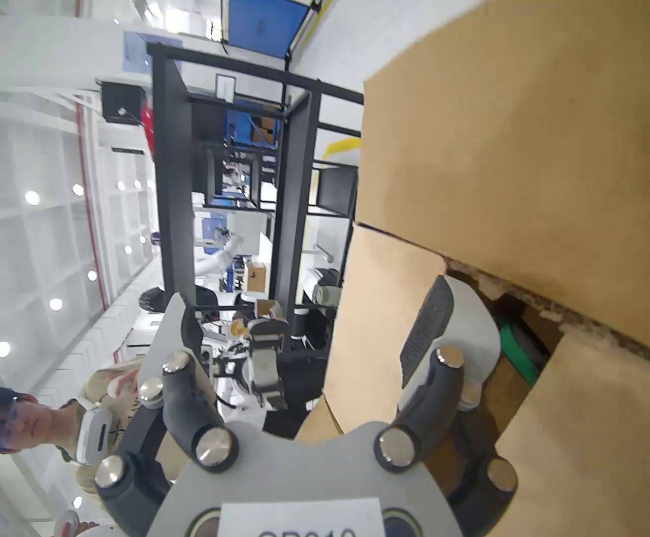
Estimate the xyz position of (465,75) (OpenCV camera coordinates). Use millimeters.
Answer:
(64, -85, 99)

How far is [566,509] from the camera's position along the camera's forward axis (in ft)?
0.272

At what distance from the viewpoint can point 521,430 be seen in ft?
0.345

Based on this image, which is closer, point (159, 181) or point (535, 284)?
point (535, 284)

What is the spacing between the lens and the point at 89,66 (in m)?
2.932

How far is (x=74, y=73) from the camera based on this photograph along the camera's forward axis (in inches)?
114.73

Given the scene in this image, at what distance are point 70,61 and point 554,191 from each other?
515.5cm

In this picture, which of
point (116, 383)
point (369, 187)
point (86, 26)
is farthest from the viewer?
point (86, 26)

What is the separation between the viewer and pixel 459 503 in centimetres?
6.1

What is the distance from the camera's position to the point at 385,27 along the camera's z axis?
1.475 meters

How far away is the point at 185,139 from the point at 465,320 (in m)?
0.879

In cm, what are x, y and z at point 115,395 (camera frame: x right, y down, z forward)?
(-64.6, 39.3, 75.8)

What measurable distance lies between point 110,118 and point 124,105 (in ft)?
0.918

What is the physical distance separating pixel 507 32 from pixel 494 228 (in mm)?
74

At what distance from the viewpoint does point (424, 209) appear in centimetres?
14.5

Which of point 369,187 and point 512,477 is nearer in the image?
point 512,477

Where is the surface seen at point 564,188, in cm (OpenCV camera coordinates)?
(8.2, -2.8, 7.6)

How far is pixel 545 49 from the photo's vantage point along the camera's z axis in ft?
0.224

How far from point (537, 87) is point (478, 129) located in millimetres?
26

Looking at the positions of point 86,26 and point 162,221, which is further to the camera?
point 86,26

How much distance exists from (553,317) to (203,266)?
165.3 cm

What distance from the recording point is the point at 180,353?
0.271 ft

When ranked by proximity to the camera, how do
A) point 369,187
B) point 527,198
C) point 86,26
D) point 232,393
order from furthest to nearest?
1. point 86,26
2. point 232,393
3. point 369,187
4. point 527,198
